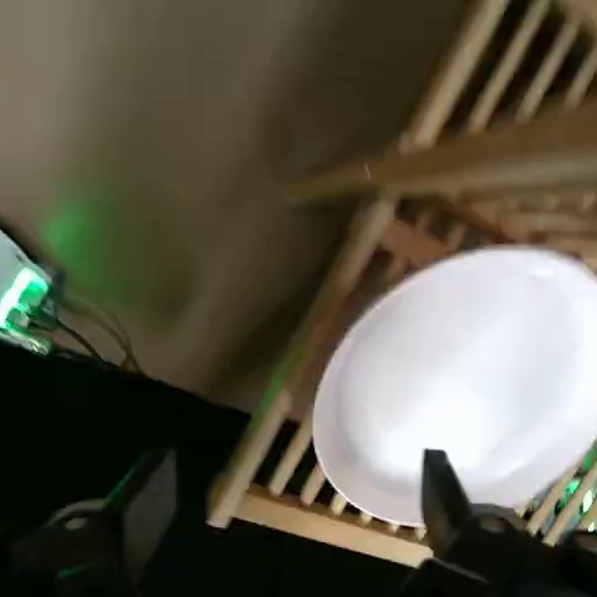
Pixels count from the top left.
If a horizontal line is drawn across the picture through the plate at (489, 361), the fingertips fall below it.
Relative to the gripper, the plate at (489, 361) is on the right.
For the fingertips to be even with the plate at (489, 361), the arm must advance 14.3 centimetres.
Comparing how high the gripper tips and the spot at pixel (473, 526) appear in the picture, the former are higher.
